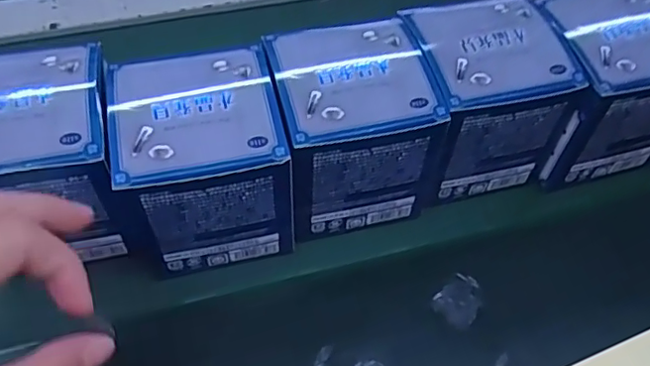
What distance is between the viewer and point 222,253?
12.73 inches

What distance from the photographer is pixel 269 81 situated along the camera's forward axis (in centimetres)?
29.2

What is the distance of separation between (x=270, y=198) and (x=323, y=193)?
0.033 m

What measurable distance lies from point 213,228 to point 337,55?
0.366 feet

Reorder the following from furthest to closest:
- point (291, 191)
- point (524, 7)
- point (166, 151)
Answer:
point (524, 7) → point (291, 191) → point (166, 151)

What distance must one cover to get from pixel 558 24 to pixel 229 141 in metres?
0.197

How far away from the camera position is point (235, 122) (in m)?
0.278

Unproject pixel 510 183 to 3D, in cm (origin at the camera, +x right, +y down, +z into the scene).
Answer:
(11.8, 0.0, 36.7)

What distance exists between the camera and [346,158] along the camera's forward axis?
0.290 metres

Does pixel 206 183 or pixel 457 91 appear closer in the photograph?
pixel 206 183

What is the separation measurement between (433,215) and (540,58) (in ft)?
0.373

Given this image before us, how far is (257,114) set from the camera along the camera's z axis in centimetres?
28.1

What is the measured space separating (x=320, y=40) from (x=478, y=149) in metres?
0.107

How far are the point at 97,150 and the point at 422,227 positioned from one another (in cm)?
19.6

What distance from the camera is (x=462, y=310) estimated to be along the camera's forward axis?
32.1 centimetres

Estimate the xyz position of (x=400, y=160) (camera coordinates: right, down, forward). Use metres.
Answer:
(0.040, -0.012, 0.304)

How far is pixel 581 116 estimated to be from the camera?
0.319m

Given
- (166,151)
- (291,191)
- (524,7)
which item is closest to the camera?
(166,151)

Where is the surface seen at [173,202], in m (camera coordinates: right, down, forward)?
(-0.070, 0.009, 0.272)

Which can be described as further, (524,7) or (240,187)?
(524,7)

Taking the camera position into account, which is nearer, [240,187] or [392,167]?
[240,187]

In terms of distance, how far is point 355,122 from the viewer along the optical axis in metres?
0.283

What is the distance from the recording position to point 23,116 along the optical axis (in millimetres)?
274
